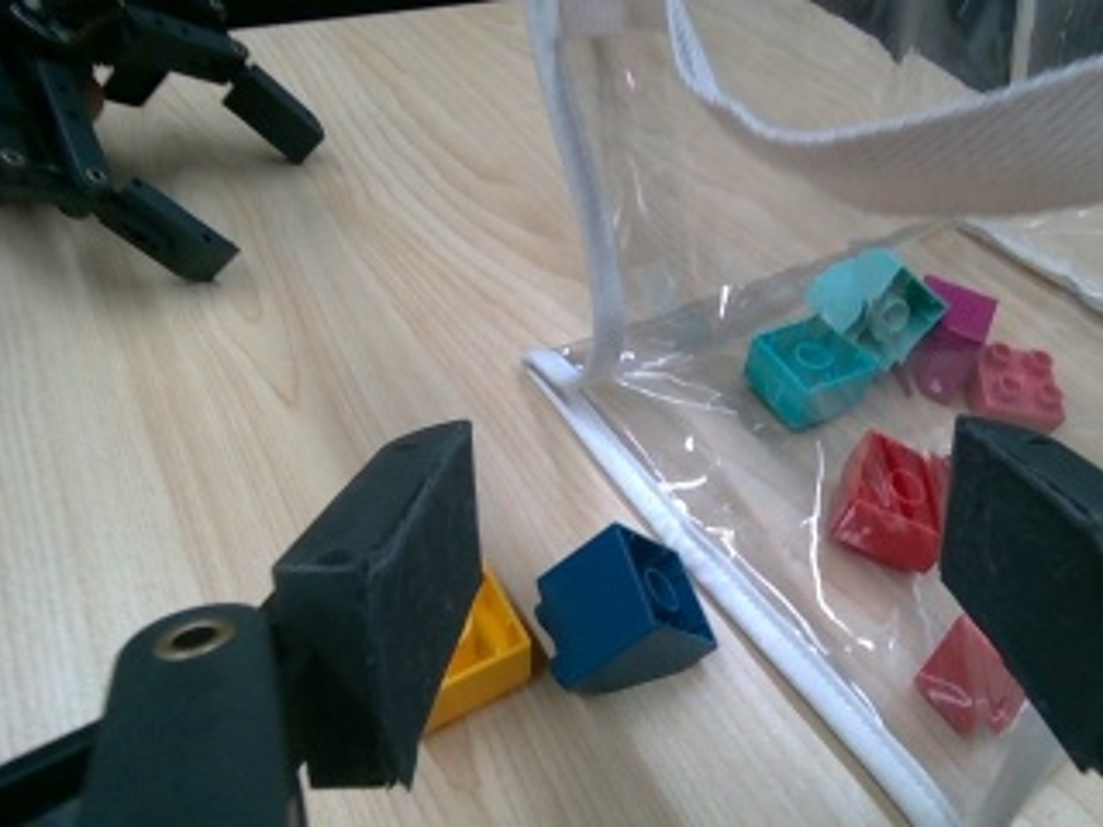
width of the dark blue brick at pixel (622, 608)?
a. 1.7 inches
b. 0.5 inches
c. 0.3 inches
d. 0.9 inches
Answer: a. 1.7 inches
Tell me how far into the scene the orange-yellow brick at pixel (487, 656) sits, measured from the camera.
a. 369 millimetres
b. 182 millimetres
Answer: b. 182 millimetres
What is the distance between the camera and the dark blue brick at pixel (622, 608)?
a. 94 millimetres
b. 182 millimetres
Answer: b. 182 millimetres
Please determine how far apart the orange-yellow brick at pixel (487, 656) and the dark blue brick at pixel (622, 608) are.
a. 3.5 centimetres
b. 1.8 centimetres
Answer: a. 3.5 centimetres
